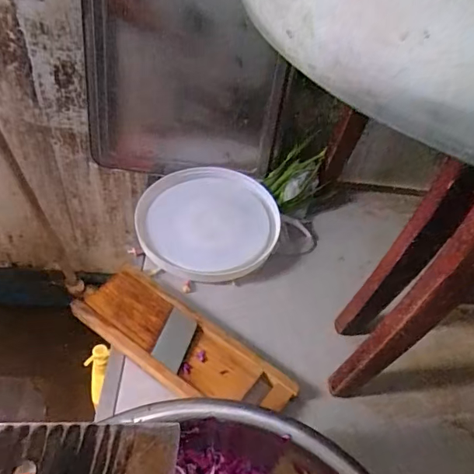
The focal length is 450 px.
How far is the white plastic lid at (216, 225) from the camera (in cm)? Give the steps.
Endpoints: (134, 225), (281, 225)
Real size ≈ 24.0 cm
Size in the image = 281 - 134 = 147 px
Distance = focal length × real size / size in the image = 450 × 24.0 / 147 = 73.5 cm
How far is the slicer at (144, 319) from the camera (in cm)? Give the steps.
Endpoints: (104, 283), (280, 410)
Real size ≈ 27.9 cm
Size in the image = √((280 - 104)² + (410 - 283)²) = 217 px
Distance = focal length × real size / size in the image = 450 × 27.9 / 217 = 57.9 cm
